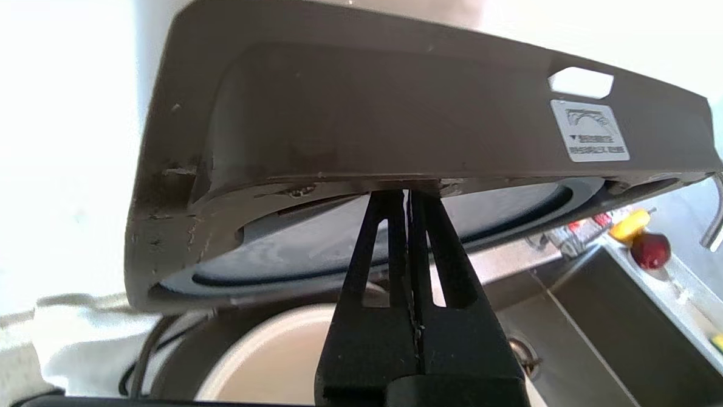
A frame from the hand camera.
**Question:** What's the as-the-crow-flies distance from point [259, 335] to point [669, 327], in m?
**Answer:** approx. 0.886m

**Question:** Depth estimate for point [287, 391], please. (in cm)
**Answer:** approx. 35.6cm

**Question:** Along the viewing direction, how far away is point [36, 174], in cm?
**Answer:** approx. 29.4cm

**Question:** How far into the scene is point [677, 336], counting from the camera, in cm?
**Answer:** approx. 79.0cm

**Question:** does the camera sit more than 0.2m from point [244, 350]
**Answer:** yep

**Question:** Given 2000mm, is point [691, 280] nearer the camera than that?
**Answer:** yep

